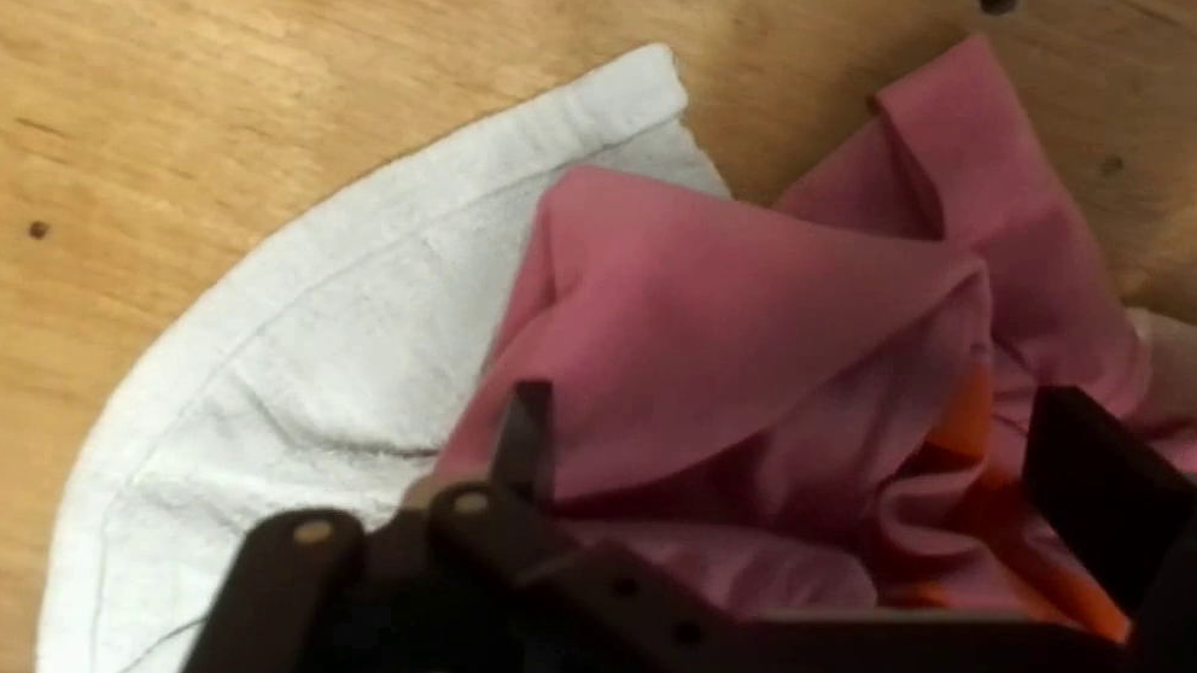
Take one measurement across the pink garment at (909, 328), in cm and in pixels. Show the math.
Actual span: about 14.1 cm
Edge pixels: (507, 311), (1137, 338)
Apparent span = sqrt((1137 - 507)^2 + (338 - 311)^2) = 631 px
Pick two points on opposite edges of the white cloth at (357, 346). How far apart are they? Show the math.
Actual span: about 22.6 cm
Edge pixels: (38, 652), (667, 50)
Apparent span = sqrt((667 - 38)^2 + (652 - 50)^2) = 871 px
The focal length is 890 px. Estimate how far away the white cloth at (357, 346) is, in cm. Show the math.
Depth = focal length * actual span / apparent span = 890 * 22.6 / 871 = 23.1 cm
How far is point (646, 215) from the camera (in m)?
0.186
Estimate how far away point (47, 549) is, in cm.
23.0
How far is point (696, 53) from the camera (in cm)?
19.9
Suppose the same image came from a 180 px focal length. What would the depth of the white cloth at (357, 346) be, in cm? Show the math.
Depth = focal length * actual span / apparent span = 180 * 22.6 / 871 = 4.7 cm
